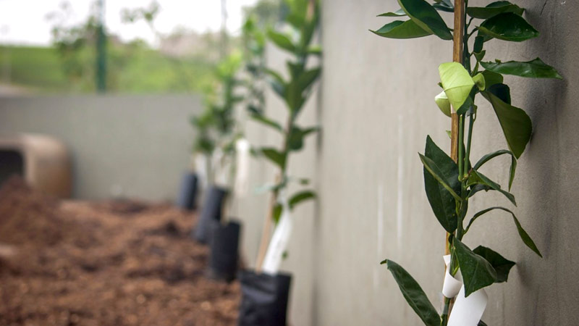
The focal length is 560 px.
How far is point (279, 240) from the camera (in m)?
2.04
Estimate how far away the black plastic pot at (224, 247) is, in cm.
337.7
